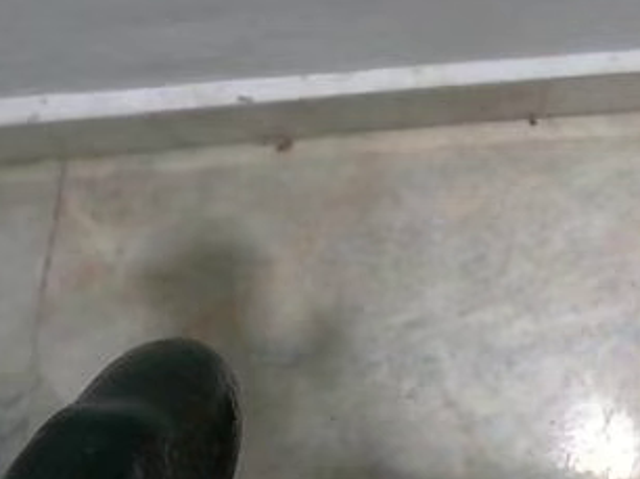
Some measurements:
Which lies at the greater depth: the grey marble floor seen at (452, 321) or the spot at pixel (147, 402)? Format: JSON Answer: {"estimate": "grey marble floor seen at (452, 321)"}
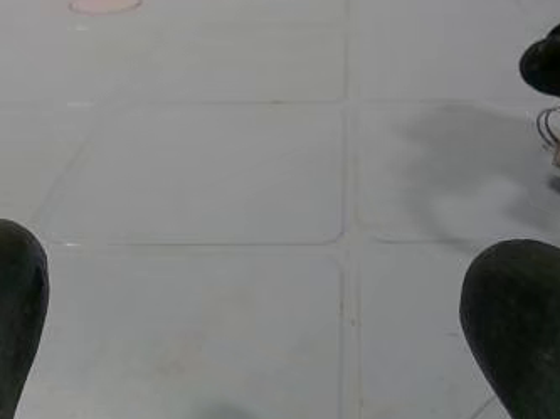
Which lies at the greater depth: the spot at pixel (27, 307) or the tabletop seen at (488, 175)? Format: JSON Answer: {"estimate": "tabletop seen at (488, 175)"}
